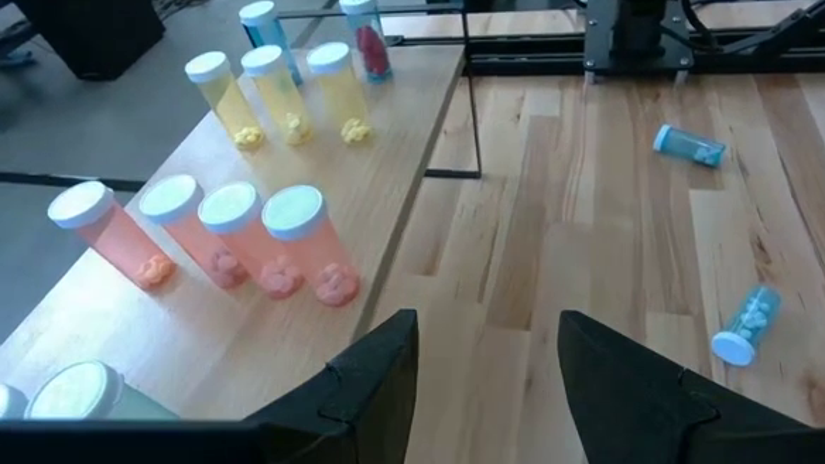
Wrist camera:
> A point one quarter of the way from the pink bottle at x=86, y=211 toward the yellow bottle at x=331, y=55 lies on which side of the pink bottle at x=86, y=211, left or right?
right
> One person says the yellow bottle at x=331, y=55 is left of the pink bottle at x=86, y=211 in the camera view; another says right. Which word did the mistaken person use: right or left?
left
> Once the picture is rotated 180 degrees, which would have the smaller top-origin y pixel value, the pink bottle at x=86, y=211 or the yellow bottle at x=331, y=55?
the pink bottle
